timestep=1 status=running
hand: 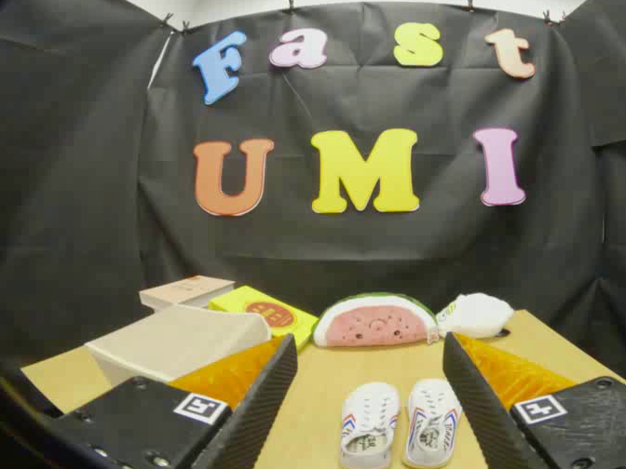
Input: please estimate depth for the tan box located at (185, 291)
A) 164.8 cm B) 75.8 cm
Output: B
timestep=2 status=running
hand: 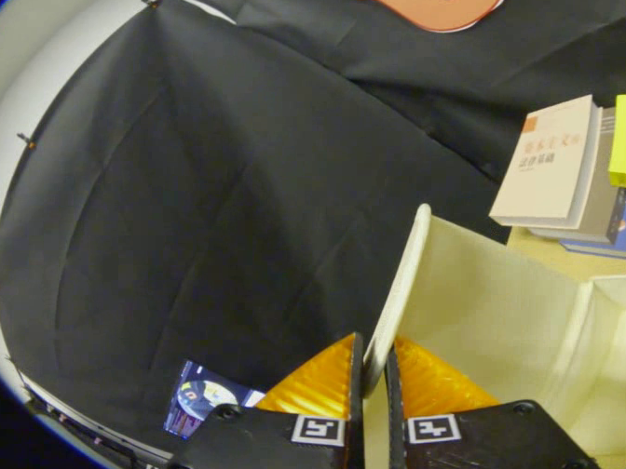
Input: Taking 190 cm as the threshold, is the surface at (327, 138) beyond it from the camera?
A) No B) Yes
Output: A
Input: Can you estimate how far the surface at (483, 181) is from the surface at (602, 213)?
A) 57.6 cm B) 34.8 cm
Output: A
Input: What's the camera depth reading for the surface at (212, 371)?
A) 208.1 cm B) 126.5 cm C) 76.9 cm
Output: C
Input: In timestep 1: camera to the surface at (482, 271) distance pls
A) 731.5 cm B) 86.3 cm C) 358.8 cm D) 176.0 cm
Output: B
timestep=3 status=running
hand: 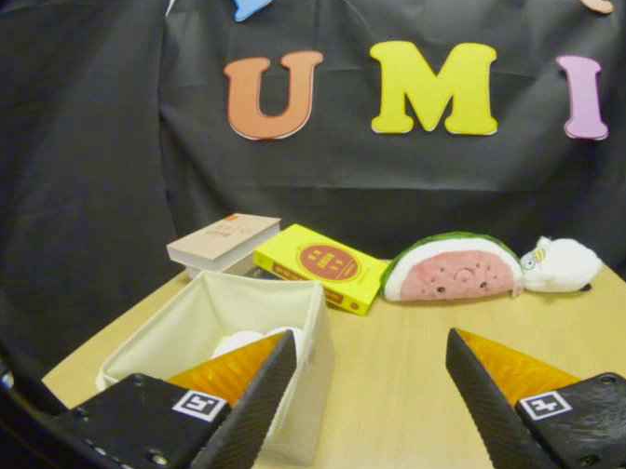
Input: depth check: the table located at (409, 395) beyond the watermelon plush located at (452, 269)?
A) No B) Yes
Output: A
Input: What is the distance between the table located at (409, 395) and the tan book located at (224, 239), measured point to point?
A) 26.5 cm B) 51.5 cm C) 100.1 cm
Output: B
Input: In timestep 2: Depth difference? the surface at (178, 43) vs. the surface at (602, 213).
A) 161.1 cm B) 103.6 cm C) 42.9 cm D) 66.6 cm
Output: C
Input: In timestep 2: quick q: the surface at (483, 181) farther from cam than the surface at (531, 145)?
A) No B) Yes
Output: B
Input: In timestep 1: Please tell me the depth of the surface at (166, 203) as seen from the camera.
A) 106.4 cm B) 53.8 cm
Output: A
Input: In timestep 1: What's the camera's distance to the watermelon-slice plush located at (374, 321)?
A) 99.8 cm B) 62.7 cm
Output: B
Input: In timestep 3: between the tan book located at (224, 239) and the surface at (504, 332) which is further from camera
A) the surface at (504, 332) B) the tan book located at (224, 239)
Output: B
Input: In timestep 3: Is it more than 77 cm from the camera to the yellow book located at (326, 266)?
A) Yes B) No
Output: B
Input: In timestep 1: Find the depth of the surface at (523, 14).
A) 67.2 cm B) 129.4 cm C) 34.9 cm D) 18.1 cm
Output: A
